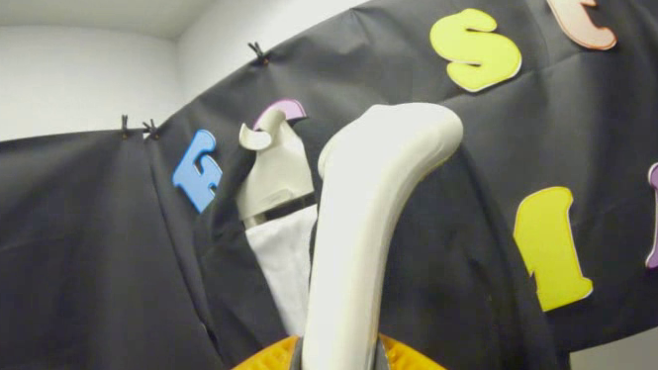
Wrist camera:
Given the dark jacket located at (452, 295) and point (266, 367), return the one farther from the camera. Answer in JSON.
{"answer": "dark jacket located at (452, 295)"}
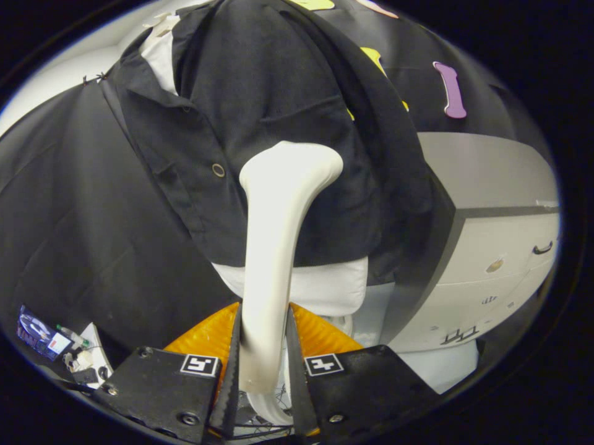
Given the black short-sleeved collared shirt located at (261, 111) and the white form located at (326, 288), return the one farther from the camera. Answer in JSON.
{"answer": "white form"}
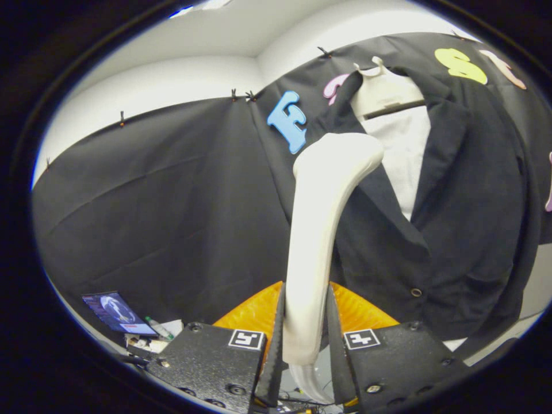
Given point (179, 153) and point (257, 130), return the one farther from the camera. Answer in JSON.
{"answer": "point (257, 130)"}
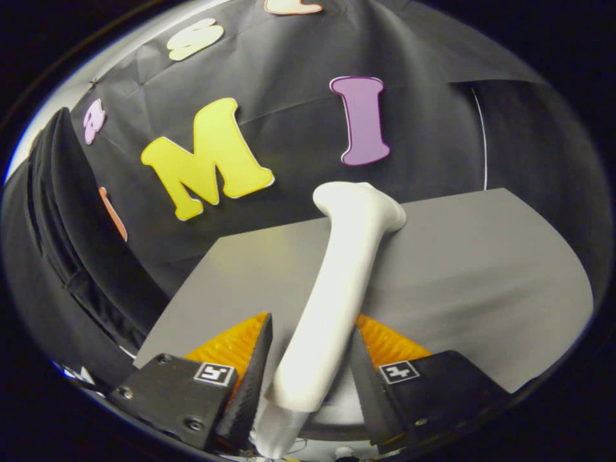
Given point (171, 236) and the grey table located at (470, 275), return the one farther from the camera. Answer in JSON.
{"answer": "point (171, 236)"}
